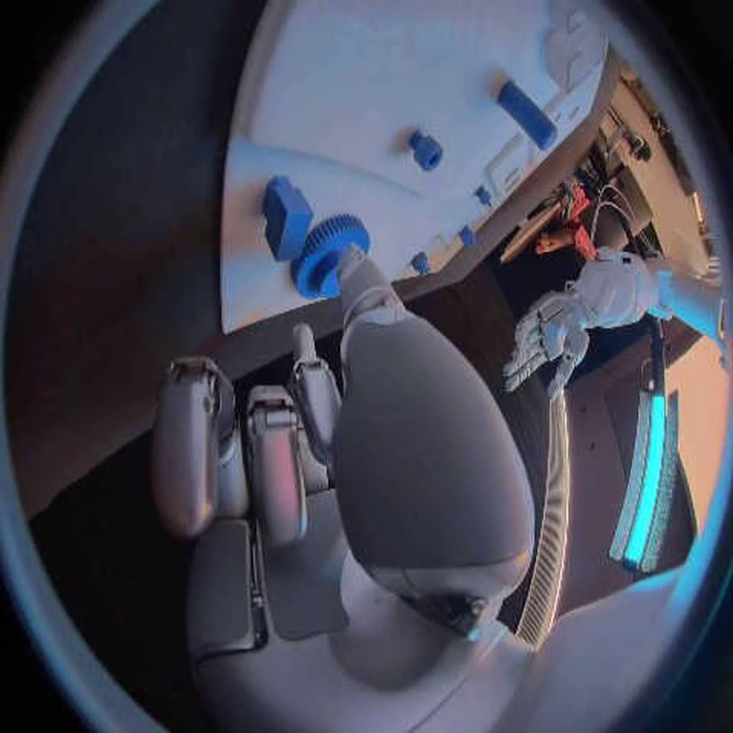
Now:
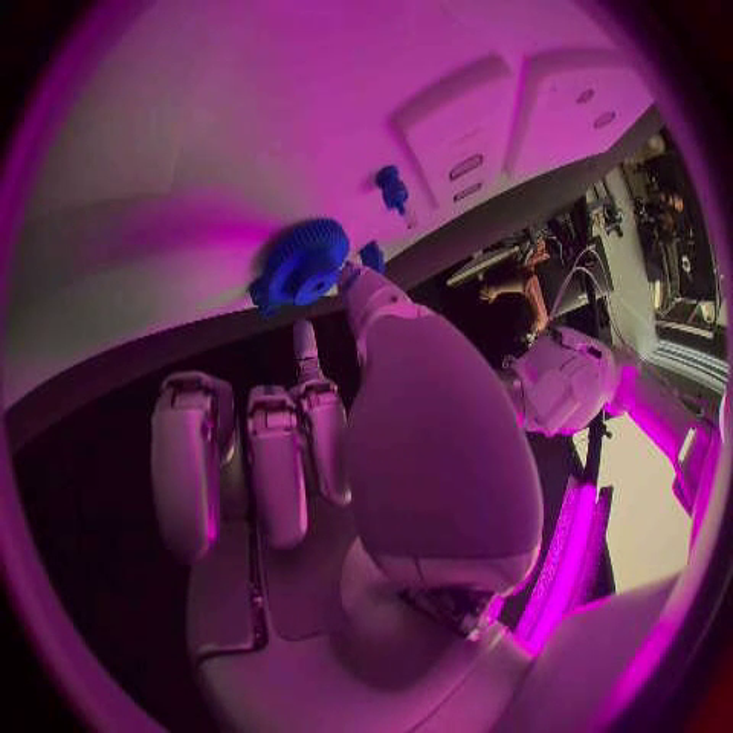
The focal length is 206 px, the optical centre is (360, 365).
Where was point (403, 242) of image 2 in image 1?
[480, 222]
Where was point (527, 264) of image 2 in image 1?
[571, 217]
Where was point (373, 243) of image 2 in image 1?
[467, 225]
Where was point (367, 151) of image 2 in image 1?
[476, 181]
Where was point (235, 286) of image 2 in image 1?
[408, 256]
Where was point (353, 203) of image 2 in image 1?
[465, 204]
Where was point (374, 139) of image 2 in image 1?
[479, 176]
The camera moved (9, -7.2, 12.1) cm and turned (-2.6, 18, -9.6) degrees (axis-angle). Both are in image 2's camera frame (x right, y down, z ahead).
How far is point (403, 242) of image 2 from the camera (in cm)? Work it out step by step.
Same point in image 1: (480, 222)
Lens distortion: too large to triangulate
Depth ≈ 20.9 cm
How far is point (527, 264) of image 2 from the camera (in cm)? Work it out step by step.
Same point in image 1: (571, 217)
Lens distortion: too large to triangulate
Depth ≈ 109.2 cm
